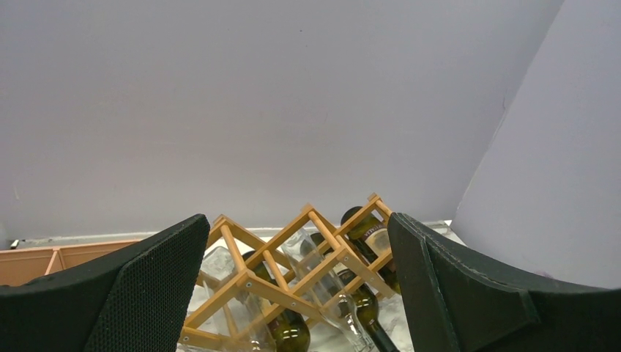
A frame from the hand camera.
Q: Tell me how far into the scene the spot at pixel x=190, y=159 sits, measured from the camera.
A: 27.2 inches
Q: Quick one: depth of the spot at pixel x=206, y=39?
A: 22.8 inches
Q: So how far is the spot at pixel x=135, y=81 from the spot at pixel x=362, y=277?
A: 21.2 inches
